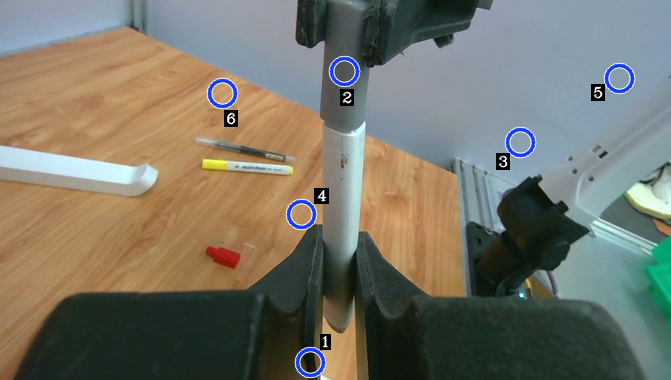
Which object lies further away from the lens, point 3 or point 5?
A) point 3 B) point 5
A
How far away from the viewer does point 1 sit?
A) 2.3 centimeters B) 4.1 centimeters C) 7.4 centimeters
C
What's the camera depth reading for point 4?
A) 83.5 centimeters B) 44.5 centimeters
B
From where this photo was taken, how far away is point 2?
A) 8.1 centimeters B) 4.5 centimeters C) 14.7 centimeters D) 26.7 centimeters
A
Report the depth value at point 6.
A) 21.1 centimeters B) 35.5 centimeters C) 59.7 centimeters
C
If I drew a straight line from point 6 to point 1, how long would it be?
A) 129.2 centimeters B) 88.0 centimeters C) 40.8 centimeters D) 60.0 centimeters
D
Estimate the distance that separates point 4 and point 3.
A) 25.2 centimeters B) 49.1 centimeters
B
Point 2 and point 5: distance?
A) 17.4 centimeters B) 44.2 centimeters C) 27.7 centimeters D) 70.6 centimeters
D
